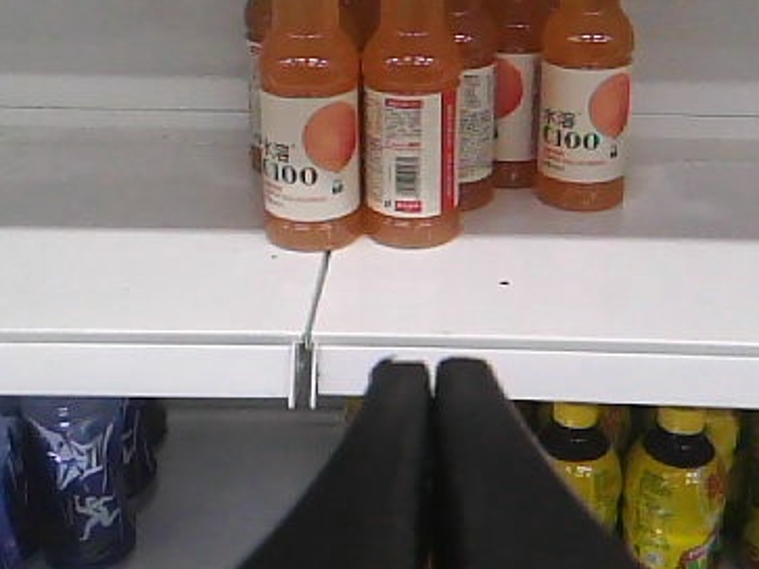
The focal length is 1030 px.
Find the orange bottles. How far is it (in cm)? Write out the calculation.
Location: (412, 93)
Edges: (364, 88), (456, 88)
Size in the image = 456 - 364 = 92 px
Actual size: about 5.7 cm
Distance from the camera = focal length * actual size / size in the image = 1030 * 5.7 / 92 = 63.8 cm
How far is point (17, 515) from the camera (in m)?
0.749
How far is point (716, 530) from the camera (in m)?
0.700
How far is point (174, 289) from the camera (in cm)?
62.0
